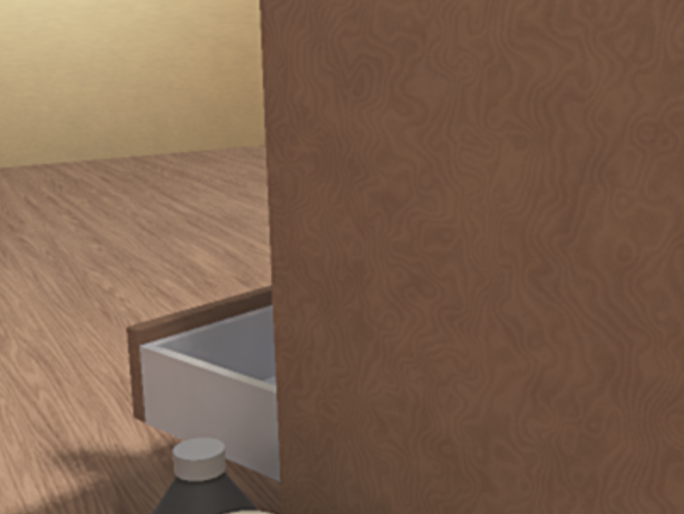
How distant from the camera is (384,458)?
50.3cm

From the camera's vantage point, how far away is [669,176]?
0.370 meters

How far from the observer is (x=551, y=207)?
407mm

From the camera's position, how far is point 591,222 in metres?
0.396
